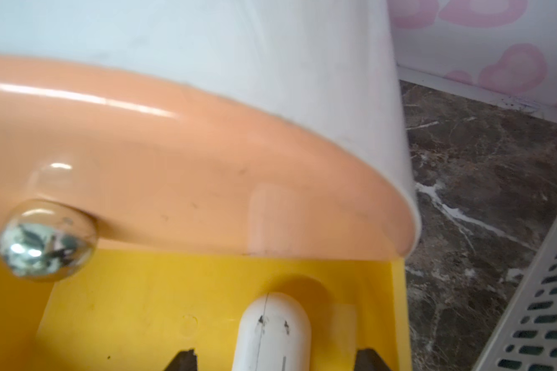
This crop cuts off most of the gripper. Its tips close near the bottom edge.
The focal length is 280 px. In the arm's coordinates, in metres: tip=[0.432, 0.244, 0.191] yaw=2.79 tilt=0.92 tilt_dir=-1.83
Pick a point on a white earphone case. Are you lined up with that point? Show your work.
White earphone case: at (268, 368)
Spot straight below the gripper: (284, 362)
Offset right in the picture ~ -0.008 m
Offset up in the picture ~ -0.003 m
Picture right, in the arm's axes = (cos(yaw), sin(yaw)) = (cos(2.79), sin(2.79)) = (-0.939, 0.344)
Picture up, in the arm's axes = (-sin(yaw), cos(yaw)) = (-0.344, -0.939)
Move = offset right * picture right + offset up * picture up = -0.008 * (-0.939, 0.344) + (-0.003) * (-0.344, -0.939) = (0.009, 0.000) m
New position = tip + move = (0.432, 0.244) + (0.009, 0.000) = (0.441, 0.244) m
Length of the move = sqrt(0.009**2 + 0.000**2) = 0.009 m
Lined up (within 0.02 m)? 0.009 < 0.02, so yes
